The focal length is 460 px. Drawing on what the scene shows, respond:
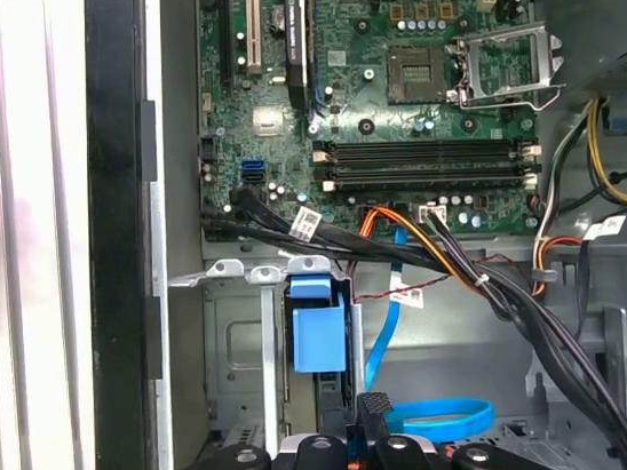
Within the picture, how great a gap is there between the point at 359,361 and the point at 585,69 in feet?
0.760

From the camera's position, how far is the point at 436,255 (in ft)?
0.888

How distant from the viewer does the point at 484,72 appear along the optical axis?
0.325 metres

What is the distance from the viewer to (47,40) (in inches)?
13.55

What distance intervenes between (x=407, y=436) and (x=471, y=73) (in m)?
0.276

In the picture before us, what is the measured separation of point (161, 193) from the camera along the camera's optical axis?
0.176 metres

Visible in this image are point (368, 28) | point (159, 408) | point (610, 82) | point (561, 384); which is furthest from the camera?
point (368, 28)

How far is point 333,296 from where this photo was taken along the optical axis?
190 millimetres

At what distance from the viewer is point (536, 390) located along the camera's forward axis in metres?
0.278

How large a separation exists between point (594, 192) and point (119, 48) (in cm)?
31.9

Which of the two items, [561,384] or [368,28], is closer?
[561,384]

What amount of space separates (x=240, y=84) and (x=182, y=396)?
0.212 m

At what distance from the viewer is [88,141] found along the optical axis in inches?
6.62

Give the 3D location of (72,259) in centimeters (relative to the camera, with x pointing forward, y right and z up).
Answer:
(34.1, -18.0, -1.8)

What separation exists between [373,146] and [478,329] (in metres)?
0.157

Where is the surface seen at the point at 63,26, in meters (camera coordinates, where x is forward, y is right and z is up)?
(0.344, -0.189, 0.157)

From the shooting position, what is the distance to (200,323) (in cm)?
32.2

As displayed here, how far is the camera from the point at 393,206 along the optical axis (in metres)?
0.303

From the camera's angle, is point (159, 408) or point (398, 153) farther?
point (398, 153)

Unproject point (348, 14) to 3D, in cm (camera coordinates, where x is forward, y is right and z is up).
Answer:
(32.9, 2.5, 16.0)

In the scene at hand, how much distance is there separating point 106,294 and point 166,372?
0.037 metres

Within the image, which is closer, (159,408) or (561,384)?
(159,408)

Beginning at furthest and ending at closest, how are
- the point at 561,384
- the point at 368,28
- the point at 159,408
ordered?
the point at 368,28 → the point at 561,384 → the point at 159,408
